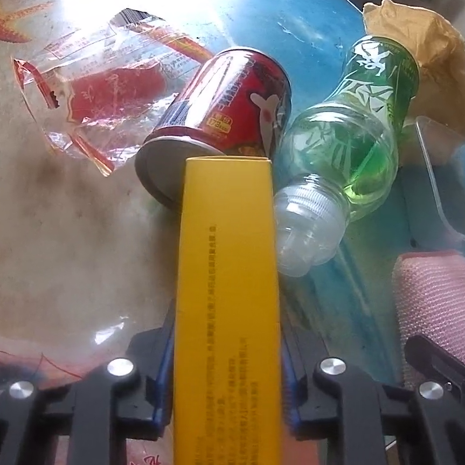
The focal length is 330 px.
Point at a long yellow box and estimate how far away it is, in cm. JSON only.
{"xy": [227, 318], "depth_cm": 8.9}
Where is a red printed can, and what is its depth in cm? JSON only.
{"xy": [233, 109], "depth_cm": 14.7}
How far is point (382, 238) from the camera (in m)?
0.218
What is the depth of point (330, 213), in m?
0.152
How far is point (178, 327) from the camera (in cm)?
8.8
